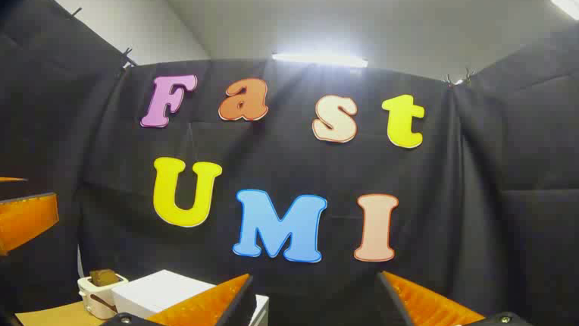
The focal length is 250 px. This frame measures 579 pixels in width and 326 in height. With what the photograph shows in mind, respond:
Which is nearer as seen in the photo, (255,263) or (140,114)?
(255,263)

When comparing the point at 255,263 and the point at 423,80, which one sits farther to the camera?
the point at 423,80

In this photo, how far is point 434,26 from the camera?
1783mm

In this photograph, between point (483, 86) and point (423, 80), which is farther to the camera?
point (423, 80)

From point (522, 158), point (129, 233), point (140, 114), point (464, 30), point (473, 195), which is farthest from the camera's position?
point (464, 30)

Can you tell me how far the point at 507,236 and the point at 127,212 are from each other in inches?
57.78

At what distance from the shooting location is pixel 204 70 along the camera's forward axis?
1.153 metres

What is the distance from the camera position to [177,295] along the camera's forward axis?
563mm

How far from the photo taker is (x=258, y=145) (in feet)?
3.324

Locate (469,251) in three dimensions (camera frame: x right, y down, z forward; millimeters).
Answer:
(612, 339, 609)

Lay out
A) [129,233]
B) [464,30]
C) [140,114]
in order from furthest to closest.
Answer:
[464,30] > [140,114] > [129,233]

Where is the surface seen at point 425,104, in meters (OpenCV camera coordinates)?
(0.676, -0.350, 1.053)

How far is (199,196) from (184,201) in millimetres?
75

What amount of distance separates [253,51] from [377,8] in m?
1.671

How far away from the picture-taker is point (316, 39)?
2.499m

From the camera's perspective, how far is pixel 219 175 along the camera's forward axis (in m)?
0.974

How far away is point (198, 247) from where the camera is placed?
877mm

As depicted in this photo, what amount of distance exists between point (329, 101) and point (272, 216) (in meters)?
0.637

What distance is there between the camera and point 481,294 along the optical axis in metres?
0.456

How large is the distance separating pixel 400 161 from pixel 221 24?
2.700 metres

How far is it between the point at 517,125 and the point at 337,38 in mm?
2391

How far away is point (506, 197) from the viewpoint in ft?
1.737

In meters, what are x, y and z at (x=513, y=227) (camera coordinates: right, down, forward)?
(0.653, 0.204, 0.458)
